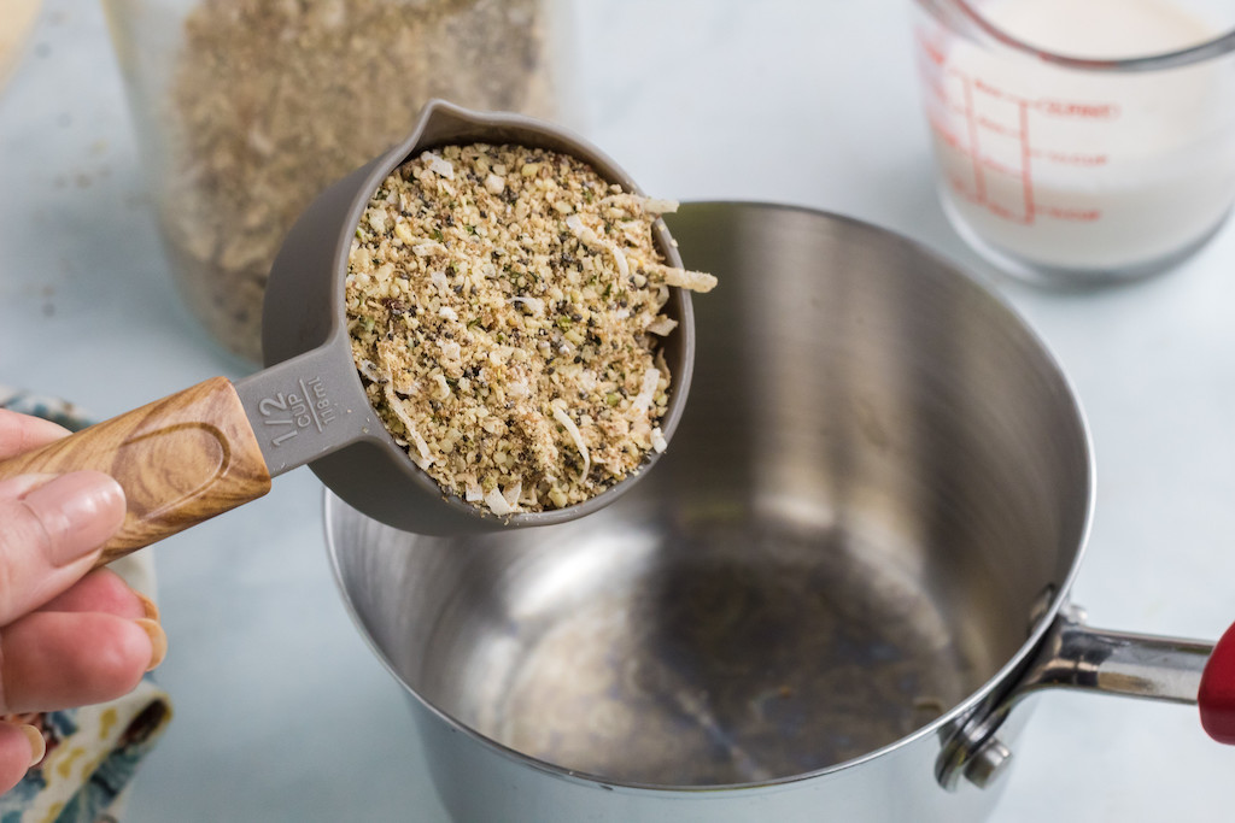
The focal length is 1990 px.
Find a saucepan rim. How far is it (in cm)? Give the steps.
Pixel: (934, 724)
Opposite edges: (483, 742), (1082, 410)
Size in pixels = sqrt((1082 - 483)**2 + (742 - 410)**2) = 685 px
True size ~ 14.5 cm
Distance from the camera = focal length * true size / size in pixels = 1990 * 14.5 / 685 = 42.1 cm
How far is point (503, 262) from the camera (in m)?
0.439
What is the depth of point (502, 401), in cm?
42.9
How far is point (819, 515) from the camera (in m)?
0.581
